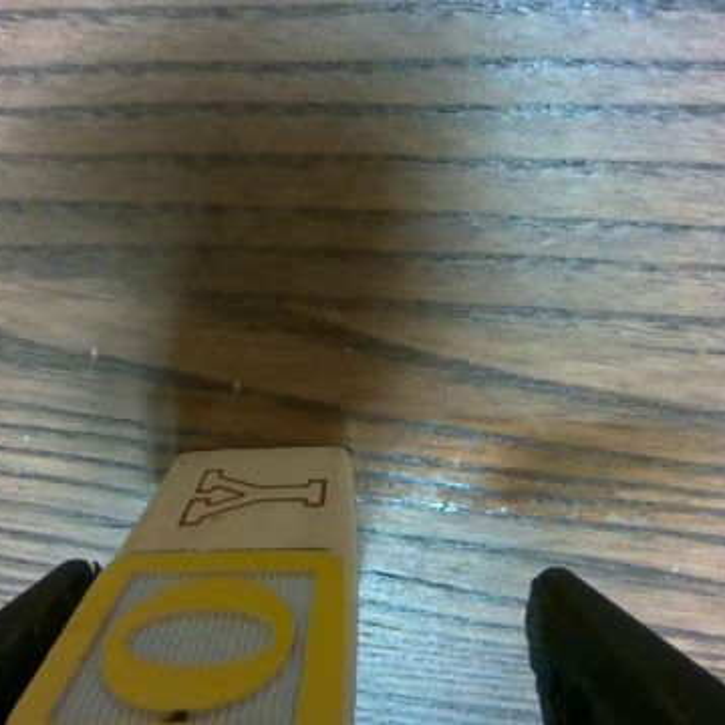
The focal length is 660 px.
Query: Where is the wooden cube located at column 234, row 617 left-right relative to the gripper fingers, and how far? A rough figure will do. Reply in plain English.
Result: About 1 centimetre to the left, I think.
